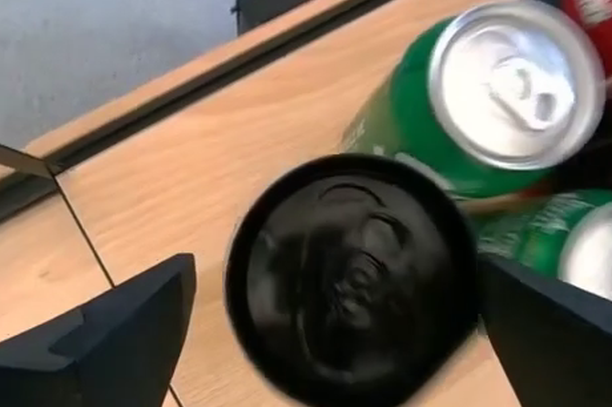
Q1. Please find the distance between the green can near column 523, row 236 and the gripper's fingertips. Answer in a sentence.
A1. It measures 78mm.

